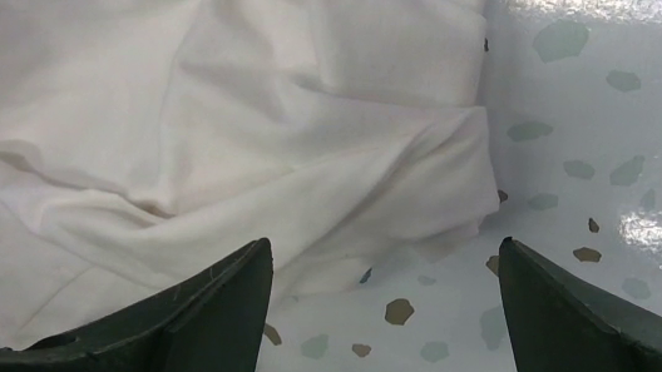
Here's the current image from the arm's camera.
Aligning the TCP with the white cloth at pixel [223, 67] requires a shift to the left.
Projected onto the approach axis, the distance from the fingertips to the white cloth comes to 0.072 m.
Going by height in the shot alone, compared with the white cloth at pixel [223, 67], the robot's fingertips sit lower.
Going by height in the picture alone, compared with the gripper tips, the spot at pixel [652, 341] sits lower.
